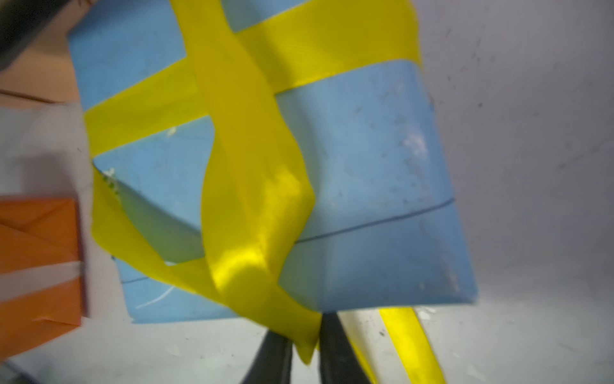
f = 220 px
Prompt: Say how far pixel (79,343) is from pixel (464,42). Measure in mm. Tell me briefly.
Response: Measured in 3D, the distance from pixel (79,343) to pixel (464,42) is 451 mm.

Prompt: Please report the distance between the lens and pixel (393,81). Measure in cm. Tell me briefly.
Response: Pixel (393,81) sits 7.1 cm from the camera.

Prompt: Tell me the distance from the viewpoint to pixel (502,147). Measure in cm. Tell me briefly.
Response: The camera sees pixel (502,147) at a depth of 10.9 cm.

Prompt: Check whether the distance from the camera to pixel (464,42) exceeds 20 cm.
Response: No

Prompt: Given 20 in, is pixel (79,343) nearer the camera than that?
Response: Yes

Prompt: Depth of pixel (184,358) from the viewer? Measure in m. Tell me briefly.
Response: Pixel (184,358) has a depth from the camera of 0.195 m.

